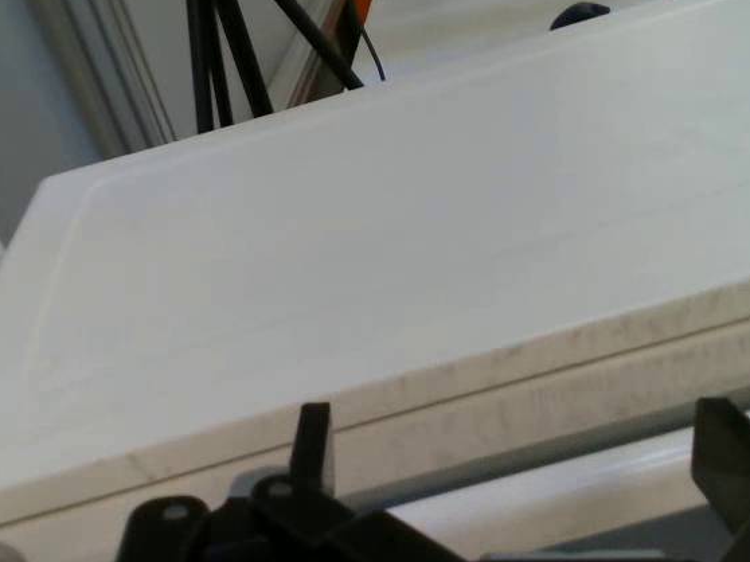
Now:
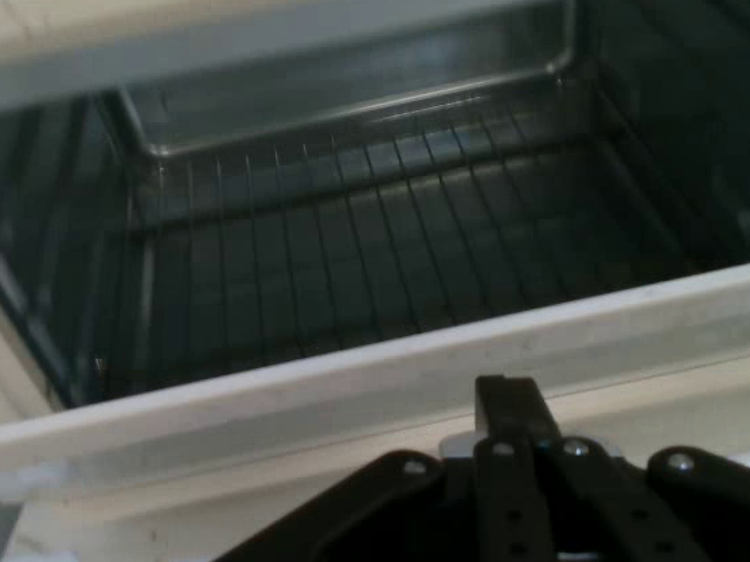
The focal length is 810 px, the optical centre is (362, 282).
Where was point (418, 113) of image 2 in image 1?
hidden
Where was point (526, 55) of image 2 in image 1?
hidden
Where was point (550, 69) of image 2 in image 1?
hidden
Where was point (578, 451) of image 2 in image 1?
on the gripper
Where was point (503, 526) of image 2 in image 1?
on the gripper
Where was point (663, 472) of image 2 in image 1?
on the gripper
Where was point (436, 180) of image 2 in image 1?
hidden
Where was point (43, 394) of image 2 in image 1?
out of view
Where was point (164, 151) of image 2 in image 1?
hidden
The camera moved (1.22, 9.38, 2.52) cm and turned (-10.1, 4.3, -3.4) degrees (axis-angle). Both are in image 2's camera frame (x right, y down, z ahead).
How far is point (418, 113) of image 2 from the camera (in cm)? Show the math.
In image 1: hidden, so can't triangulate
Estimated depth ≈ 64.8 cm
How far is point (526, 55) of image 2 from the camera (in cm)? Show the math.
In image 1: hidden, so can't triangulate
Estimated depth ≈ 64.3 cm
